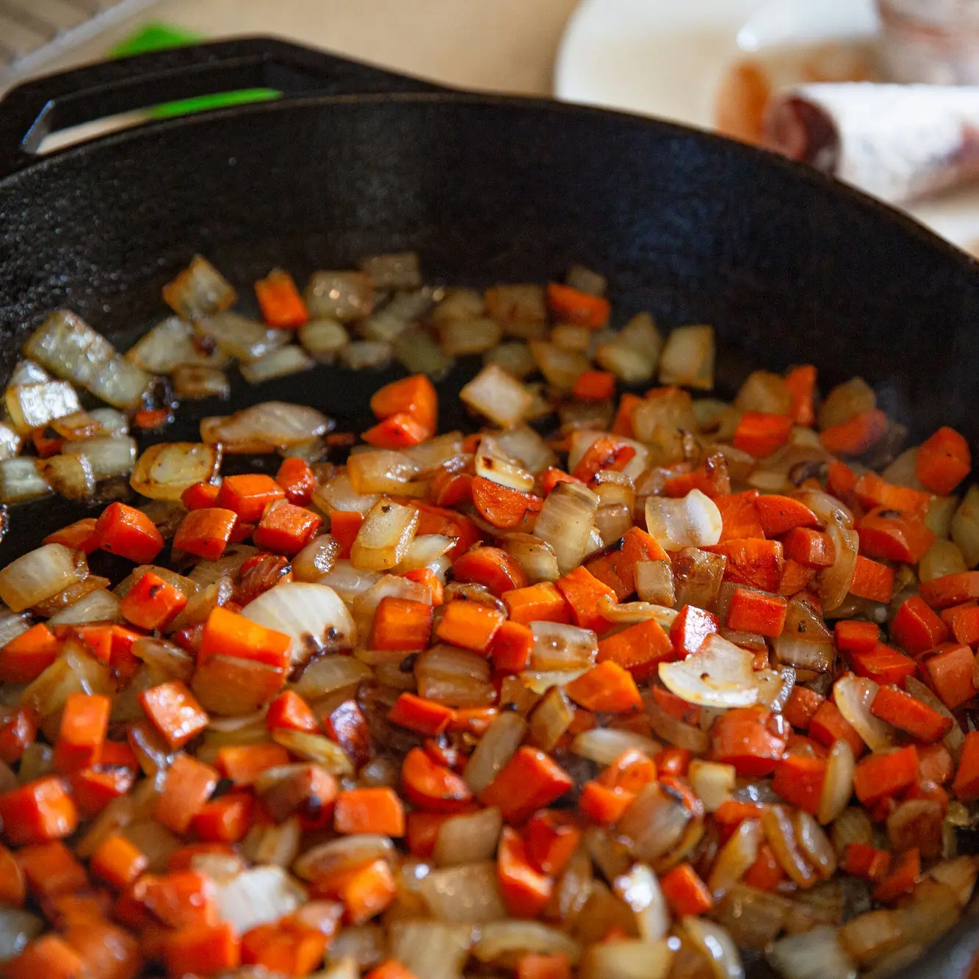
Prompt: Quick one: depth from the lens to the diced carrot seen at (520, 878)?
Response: 323mm

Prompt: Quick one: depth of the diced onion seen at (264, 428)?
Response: 405mm

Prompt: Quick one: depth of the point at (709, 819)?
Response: 339mm

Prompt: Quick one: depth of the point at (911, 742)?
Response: 357mm

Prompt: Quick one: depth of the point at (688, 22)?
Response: 532mm

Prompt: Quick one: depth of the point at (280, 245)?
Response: 437mm

